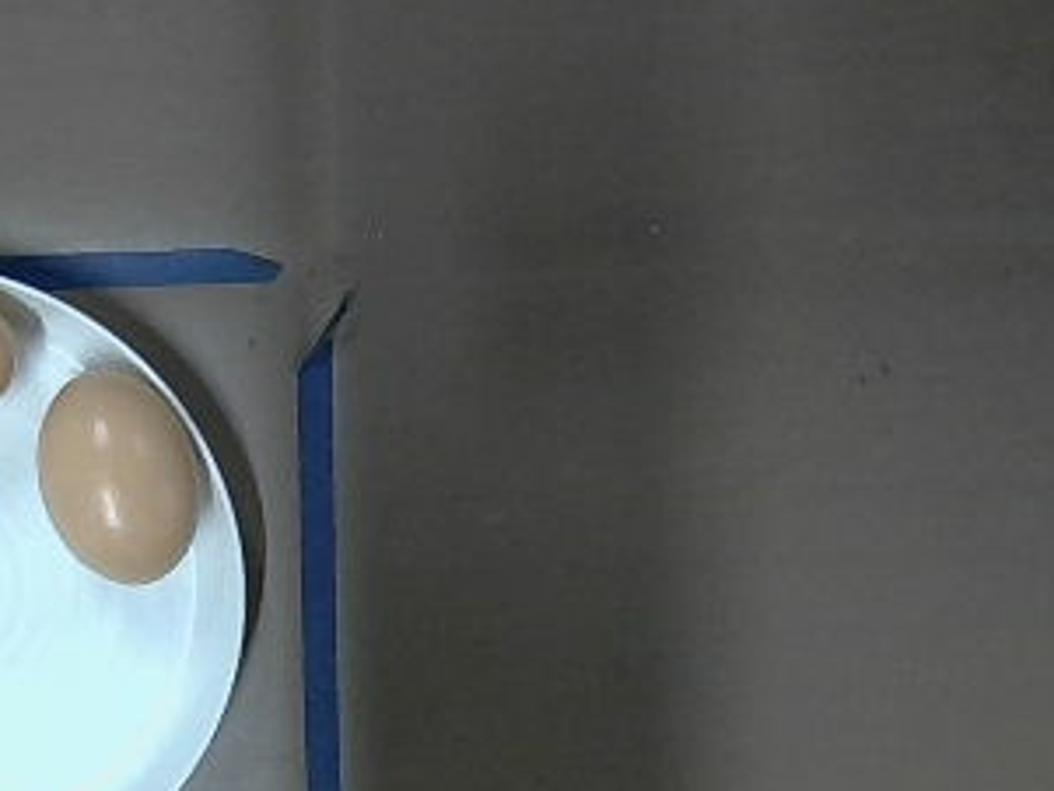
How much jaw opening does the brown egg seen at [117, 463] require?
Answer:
The brown egg seen at [117, 463]: about 42mm.
